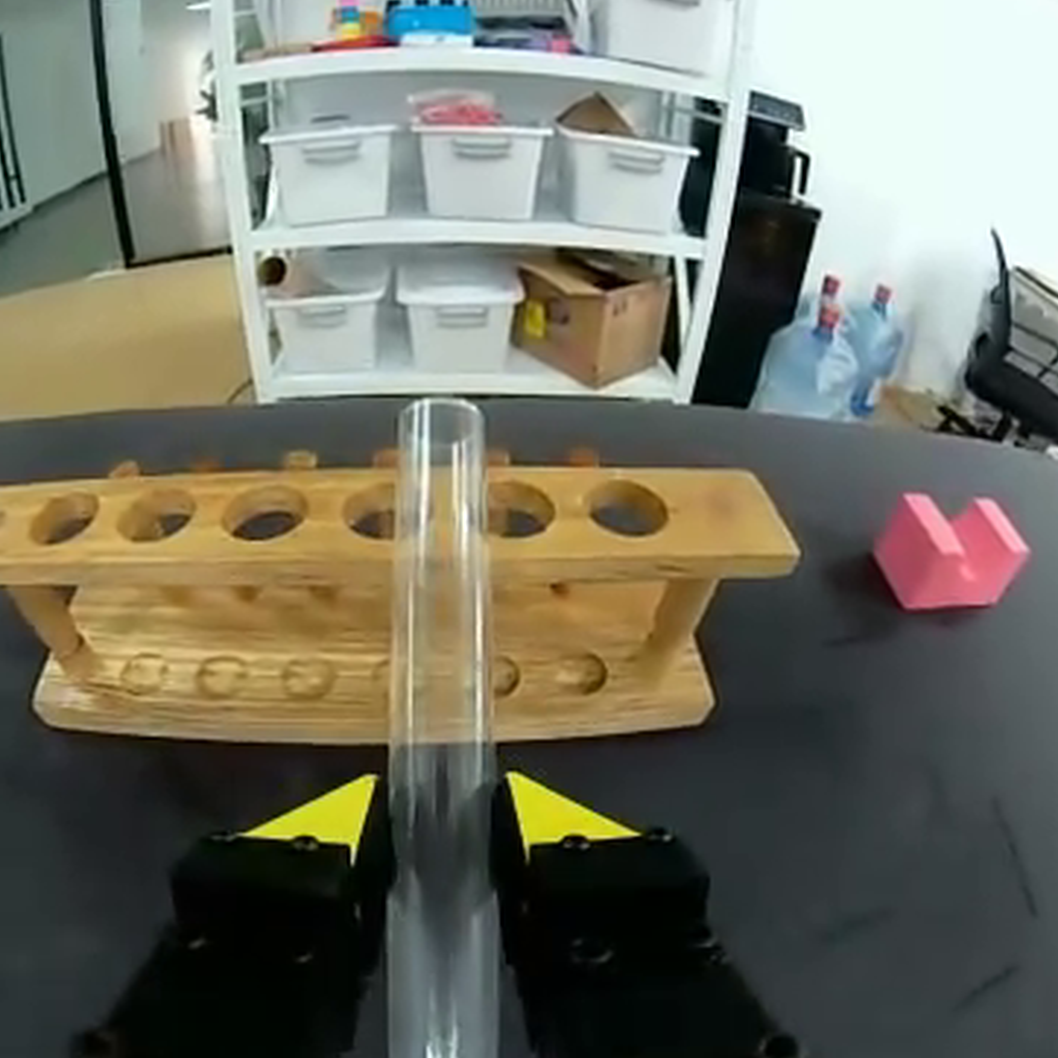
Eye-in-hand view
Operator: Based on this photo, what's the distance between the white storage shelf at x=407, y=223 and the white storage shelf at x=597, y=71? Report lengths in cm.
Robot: 55.6
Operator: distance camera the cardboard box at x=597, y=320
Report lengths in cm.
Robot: 138.9
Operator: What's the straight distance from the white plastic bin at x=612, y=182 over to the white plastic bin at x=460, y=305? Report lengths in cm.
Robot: 46.9
